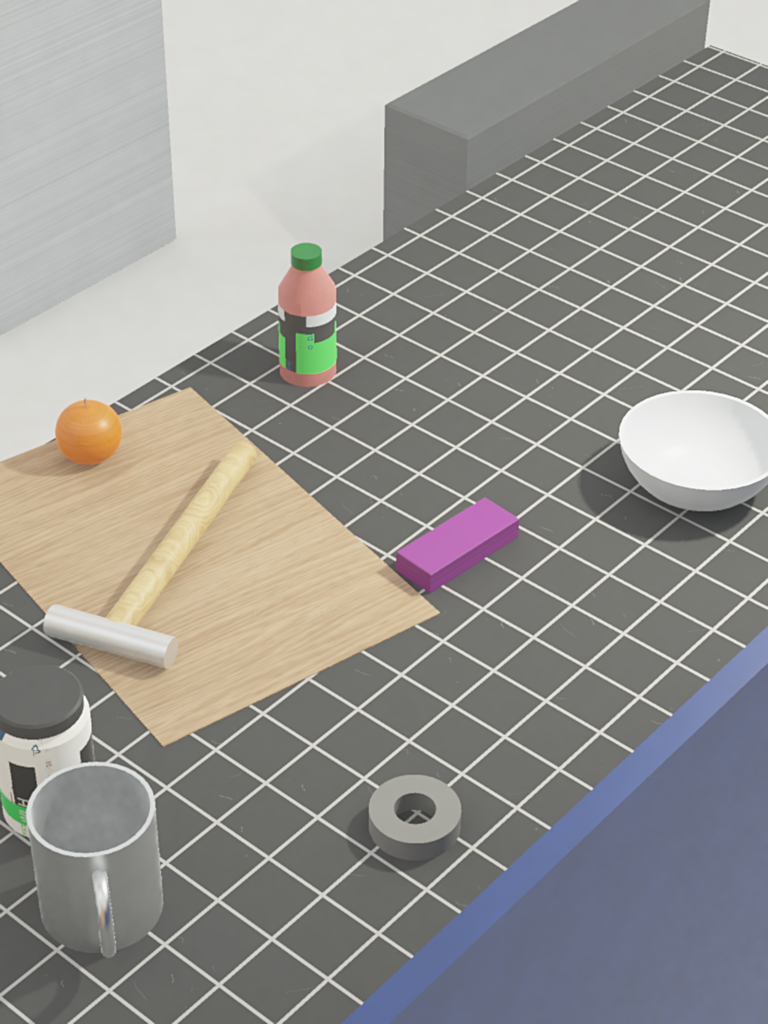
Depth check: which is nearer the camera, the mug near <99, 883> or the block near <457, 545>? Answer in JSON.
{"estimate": "mug"}
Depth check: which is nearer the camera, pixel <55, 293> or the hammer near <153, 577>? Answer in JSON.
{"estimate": "hammer near <153, 577>"}
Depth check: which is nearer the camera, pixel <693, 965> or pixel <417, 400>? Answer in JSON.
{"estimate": "pixel <693, 965>"}
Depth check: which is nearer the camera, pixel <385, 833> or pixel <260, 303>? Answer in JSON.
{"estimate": "pixel <385, 833>"}
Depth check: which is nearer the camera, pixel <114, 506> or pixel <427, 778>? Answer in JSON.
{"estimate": "pixel <427, 778>"}
